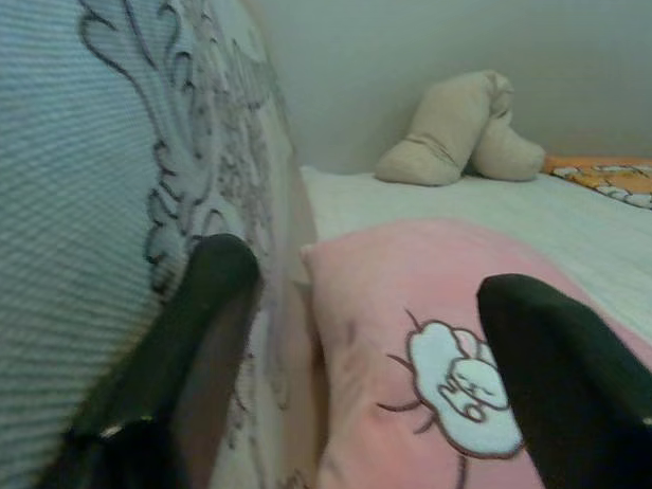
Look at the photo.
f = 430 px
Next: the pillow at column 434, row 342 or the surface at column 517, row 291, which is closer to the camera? The nearer one is the surface at column 517, row 291.
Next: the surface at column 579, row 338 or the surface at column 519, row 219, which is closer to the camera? The nearer one is the surface at column 579, row 338.
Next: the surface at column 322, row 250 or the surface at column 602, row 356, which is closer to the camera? The nearer one is the surface at column 602, row 356.
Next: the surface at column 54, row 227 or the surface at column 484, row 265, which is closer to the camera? The nearer one is the surface at column 54, row 227.
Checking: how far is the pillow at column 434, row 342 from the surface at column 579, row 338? It comes to 7.5 inches.
